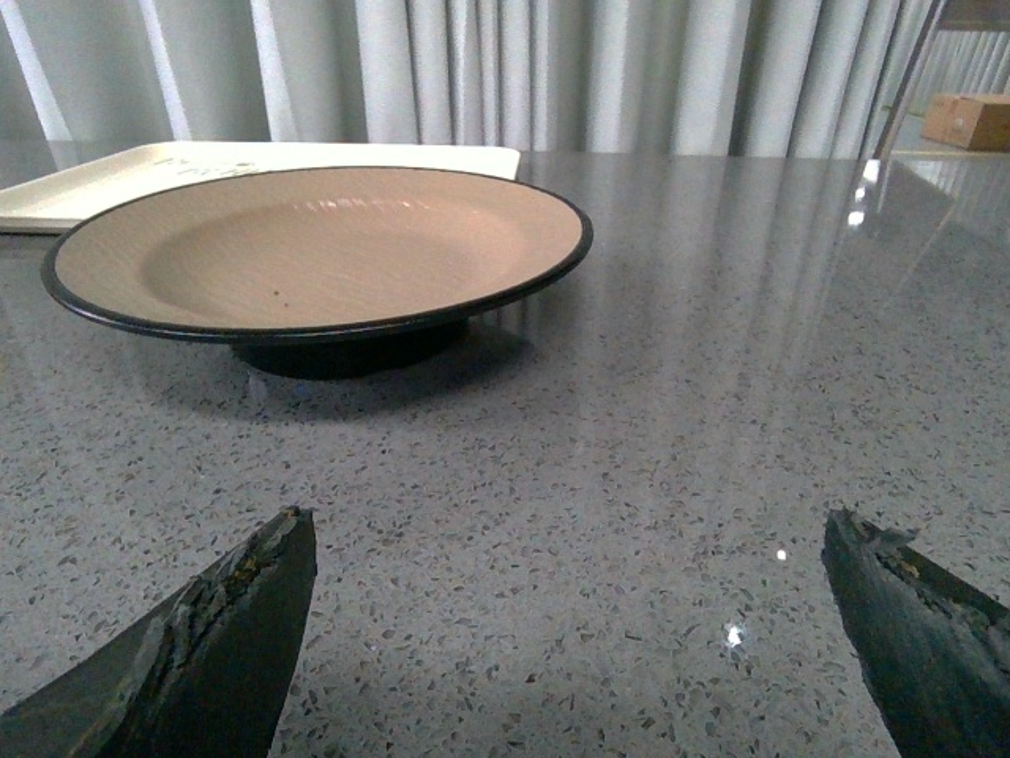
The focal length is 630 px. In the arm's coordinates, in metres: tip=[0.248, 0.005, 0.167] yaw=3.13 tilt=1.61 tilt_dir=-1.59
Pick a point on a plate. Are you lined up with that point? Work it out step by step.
Plate: pixel (275, 259)
Going straight down, the gripper lands at: (552, 752)
Error right in the image ≈ -0.126 m
Error up in the image ≈ 0.234 m
Image right, in the arm's axes = (cos(yaw), sin(yaw)) = (cos(3.13), sin(3.13)) = (-1.000, 0.012)
Image up, in the arm's axes = (-sin(yaw), cos(yaw)) = (-0.012, -1.000)
Move = error right · image right + error up · image up = -0.126 · (-1.000, 0.012) + 0.234 · (-0.012, -1.000) = (0.123, -0.236) m
New position = tip + move = (0.248, 0.005) + (0.123, -0.236) = (0.371, -0.231) m
Distance to move = √(0.123² + (-0.236)²) = 0.266 m
Lined up (within 0.02 m)? 0.266 ≥ 0.02, so no
